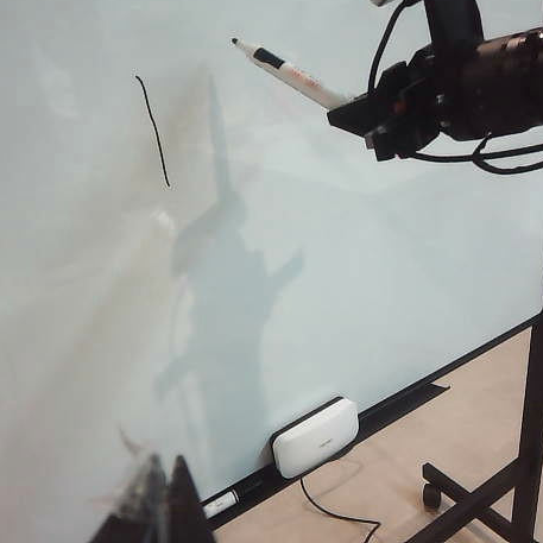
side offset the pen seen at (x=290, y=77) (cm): 7 to the right
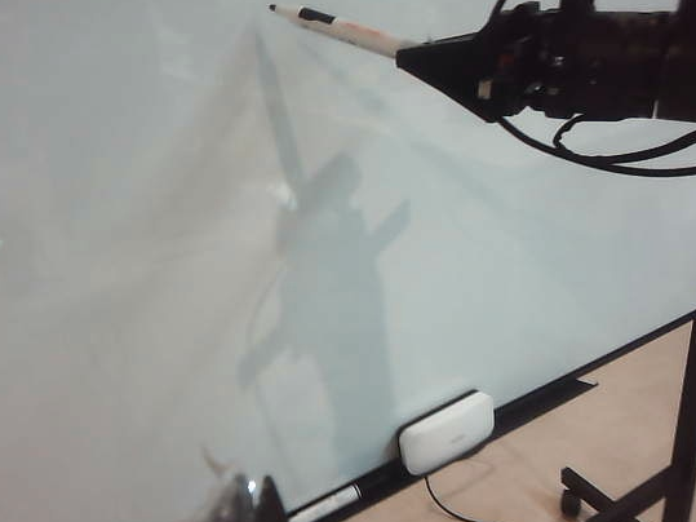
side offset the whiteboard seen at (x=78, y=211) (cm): 17 to the left
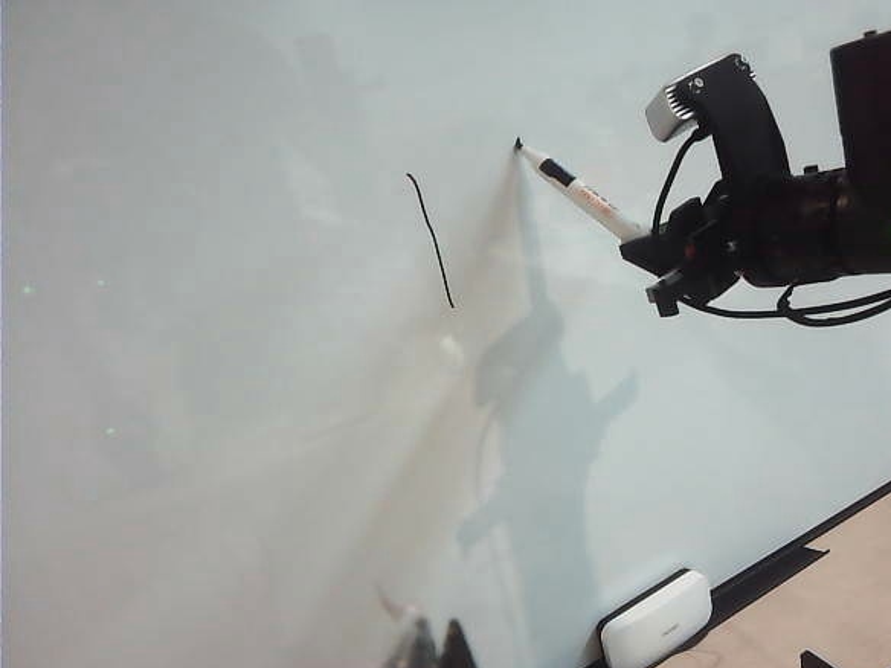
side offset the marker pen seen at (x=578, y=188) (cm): 6 to the right
